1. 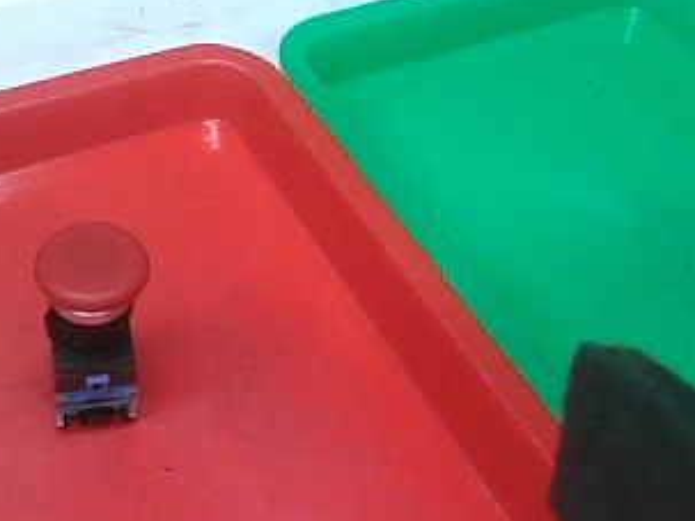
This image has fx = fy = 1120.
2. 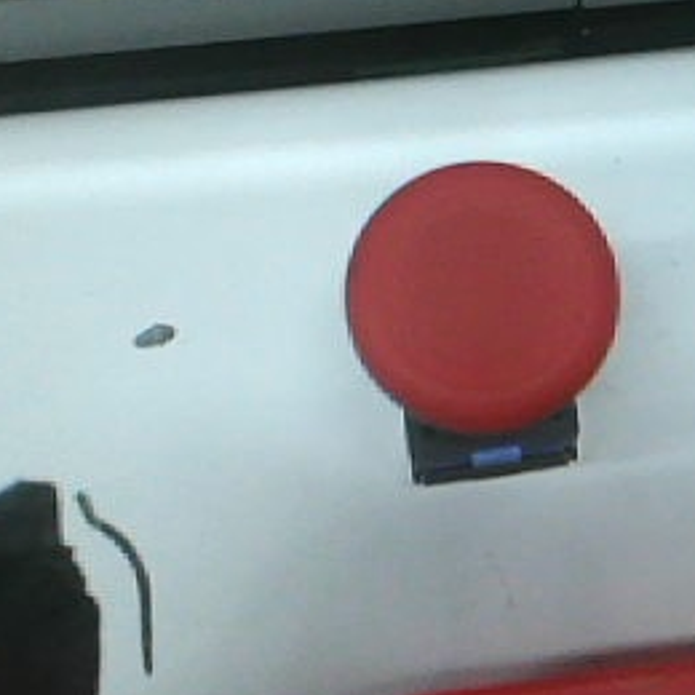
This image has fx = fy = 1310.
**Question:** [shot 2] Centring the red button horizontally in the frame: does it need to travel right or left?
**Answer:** Left

